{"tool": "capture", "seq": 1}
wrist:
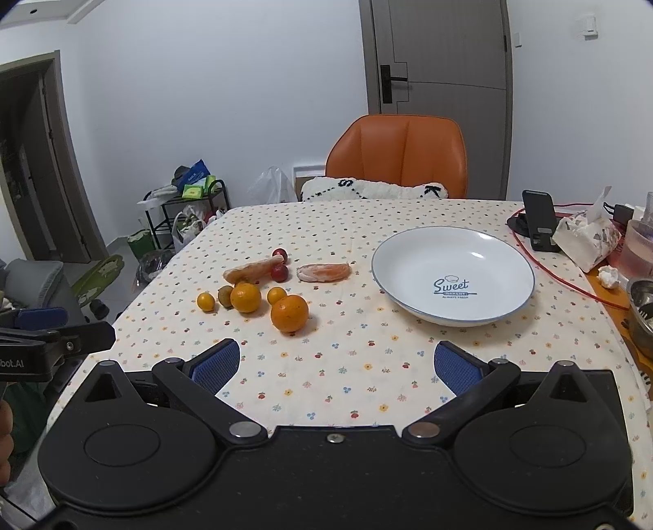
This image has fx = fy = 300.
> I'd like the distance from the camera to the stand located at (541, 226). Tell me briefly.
It's 43.3 cm away.
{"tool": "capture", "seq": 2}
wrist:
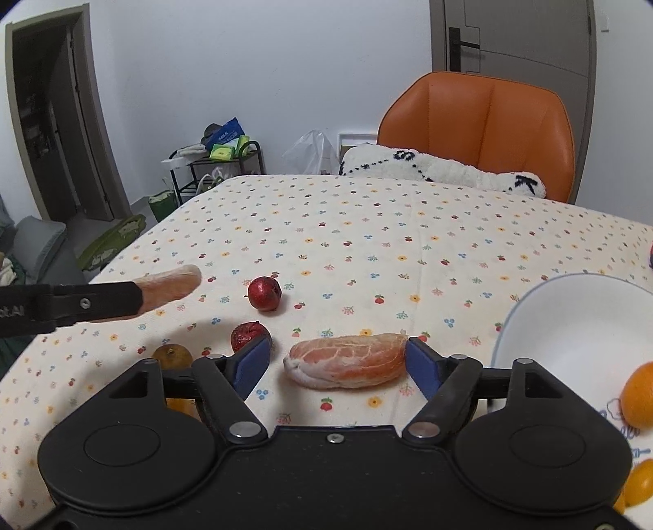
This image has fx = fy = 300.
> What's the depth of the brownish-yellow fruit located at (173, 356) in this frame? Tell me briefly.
It's about 15.5 cm away.
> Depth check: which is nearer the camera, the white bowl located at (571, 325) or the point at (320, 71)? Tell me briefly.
The white bowl located at (571, 325) is nearer the lens.
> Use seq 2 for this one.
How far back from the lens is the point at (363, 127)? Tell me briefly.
The depth is 149.6 cm.
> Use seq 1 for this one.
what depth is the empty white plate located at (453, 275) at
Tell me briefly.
Maybe 38.6 cm.
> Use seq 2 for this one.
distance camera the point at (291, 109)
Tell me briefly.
153.4 cm.
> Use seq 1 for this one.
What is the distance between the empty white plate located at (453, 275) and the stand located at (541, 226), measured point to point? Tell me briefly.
I get 21.7 cm.
